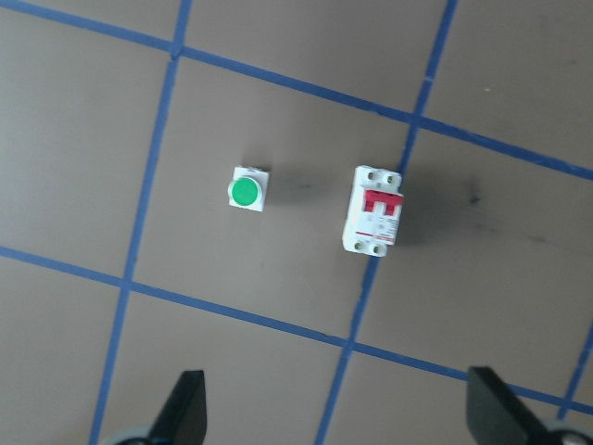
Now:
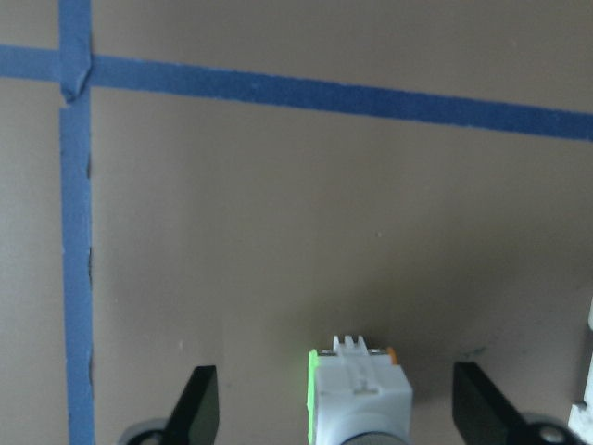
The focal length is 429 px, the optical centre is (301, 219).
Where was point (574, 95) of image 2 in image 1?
[350, 88]
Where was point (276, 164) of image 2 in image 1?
[238, 94]
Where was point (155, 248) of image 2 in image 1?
[189, 117]
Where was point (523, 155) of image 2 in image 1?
[329, 107]
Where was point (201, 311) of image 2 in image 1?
[201, 145]
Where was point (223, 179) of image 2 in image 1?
[219, 96]
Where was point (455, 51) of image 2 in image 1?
[307, 65]
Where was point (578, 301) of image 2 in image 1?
[349, 172]
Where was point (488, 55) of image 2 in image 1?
[319, 68]
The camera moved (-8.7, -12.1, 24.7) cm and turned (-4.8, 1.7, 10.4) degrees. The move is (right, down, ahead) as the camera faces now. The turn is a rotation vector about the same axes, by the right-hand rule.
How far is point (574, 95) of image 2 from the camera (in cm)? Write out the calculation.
Match in image 1: (350, 88)
Lens distortion: small
Corrected for the turn = (350, 88) rotated by (4.8, -1.7, -10.4) degrees = (310, 42)
Disparity in x = 310 - 574 = -264 px
Pixels from centre = 310 - 301 = 9 px
Depth = (focal length × move right - pixels from centre × move ahead) / disparity = (429 × (-8.7) - 9 × 24.7) / (-264) = (-3732.3 - 222.3) / (-264) = -3954.6 / (-264) = 15.0 cm
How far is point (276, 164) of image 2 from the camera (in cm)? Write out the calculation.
Match in image 1: (238, 94)
Lens distortion: small
Corrected for the turn = (238, 94) rotated by (4.8, -1.7, -10.4) degrees = (197, 69)
Disparity in y = 69 - 164 = -95 px
Pixels from centre = 69 - 219 = -150 px
Depth = (focal length × move down - pixels from centre × move ahead) / disparity = (429 × (-12.1) - (-150) × 24.7) / (-95) = (-5190.9 - (-3705)) / (-95) = -1485.9 / (-95) = 15.6 cm
